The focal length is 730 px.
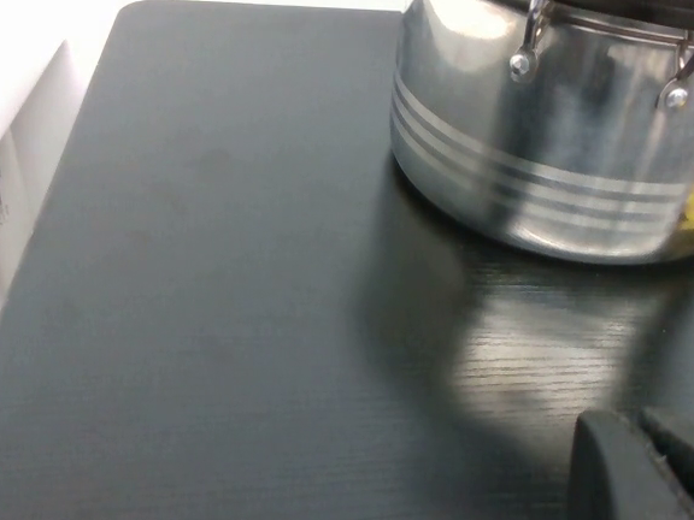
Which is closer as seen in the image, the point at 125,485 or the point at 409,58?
the point at 125,485

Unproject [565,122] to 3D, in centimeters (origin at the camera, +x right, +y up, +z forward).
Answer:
(9.5, 6.0, 32.0)

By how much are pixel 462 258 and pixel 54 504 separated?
212mm

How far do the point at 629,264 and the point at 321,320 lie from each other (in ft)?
0.528

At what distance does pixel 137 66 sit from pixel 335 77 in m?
0.135

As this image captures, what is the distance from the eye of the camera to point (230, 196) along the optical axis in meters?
0.389

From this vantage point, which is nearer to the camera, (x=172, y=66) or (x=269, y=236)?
(x=269, y=236)

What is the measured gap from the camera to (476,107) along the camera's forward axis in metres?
0.342

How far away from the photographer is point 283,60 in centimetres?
52.8

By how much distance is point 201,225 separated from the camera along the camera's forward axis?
0.367 metres

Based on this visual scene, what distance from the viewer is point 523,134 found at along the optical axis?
332 millimetres

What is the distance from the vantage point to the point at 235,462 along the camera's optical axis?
258 mm

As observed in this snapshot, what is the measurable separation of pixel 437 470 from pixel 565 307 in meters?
0.115

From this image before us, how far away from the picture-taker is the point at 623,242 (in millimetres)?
351

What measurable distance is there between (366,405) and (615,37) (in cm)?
17.4

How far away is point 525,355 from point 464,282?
0.168ft

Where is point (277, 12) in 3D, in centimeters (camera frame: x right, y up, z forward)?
(-5.6, 20.1, 59.9)

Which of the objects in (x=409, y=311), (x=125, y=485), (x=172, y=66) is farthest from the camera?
(x=172, y=66)

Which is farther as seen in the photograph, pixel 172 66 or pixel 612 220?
pixel 172 66

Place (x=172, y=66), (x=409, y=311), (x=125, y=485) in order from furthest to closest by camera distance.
(x=172, y=66)
(x=409, y=311)
(x=125, y=485)

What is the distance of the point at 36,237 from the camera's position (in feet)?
1.159

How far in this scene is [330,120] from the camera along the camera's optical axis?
463mm

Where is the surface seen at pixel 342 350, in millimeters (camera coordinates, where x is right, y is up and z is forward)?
(-2, -38, 305)
